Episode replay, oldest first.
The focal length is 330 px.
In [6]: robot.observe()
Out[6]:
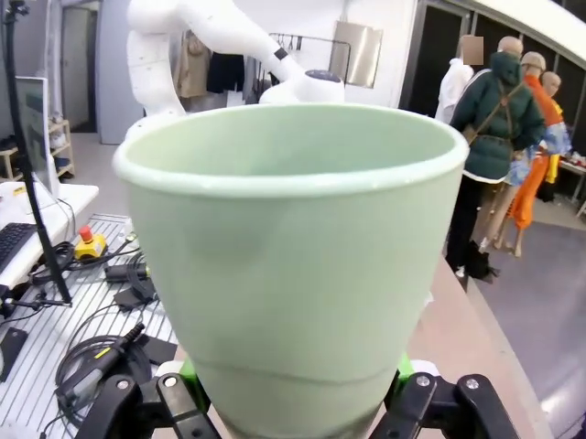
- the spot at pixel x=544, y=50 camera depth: 10.5 feet
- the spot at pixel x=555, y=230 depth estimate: 10.3 feet
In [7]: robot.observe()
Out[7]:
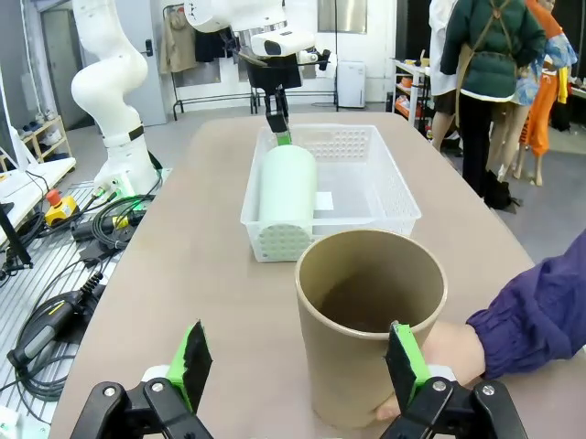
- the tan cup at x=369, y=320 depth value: 0.8 feet
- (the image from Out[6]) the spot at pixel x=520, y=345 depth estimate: 5.4 feet
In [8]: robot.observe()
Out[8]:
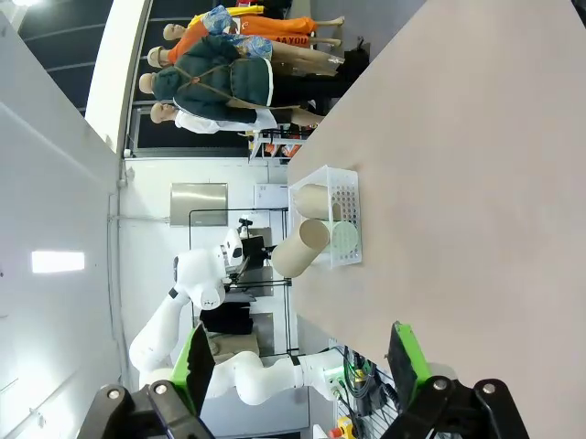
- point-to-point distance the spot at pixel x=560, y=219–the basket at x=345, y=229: 1.4 feet
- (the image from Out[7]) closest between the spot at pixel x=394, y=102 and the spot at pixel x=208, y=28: the spot at pixel x=208, y=28
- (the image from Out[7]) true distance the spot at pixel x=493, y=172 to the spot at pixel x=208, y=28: 7.3 feet
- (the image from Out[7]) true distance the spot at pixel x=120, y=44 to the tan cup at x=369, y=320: 2.7 feet
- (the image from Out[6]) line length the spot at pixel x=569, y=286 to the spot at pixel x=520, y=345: 4.0 feet
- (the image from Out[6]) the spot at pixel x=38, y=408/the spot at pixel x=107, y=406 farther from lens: the spot at pixel x=38, y=408
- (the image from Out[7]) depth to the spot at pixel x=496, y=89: 4.6 feet
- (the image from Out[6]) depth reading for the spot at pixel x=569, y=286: 7.3 feet
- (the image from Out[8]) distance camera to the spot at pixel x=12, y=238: 5.6 feet
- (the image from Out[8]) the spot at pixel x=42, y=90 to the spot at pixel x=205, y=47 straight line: 4.3 feet
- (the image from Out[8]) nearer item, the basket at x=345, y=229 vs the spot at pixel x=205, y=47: the basket at x=345, y=229
